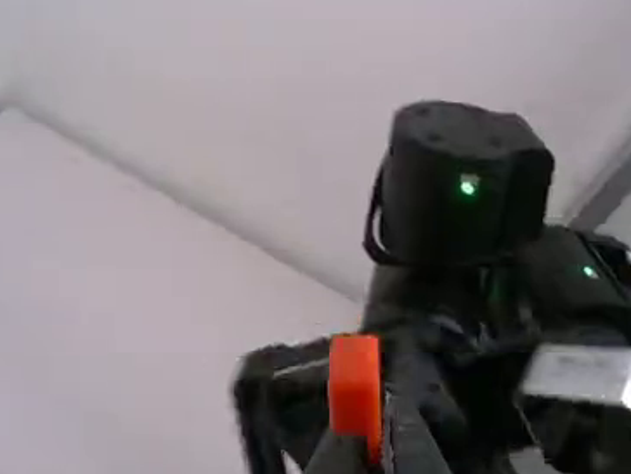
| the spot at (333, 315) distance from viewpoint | 40 inches |
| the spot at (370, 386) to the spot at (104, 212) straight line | 35 inches |
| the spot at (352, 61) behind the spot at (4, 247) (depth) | 5 inches |
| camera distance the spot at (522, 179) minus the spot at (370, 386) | 8 inches |
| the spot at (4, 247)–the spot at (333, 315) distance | 18 inches |
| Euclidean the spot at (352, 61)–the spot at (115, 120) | 14 inches |
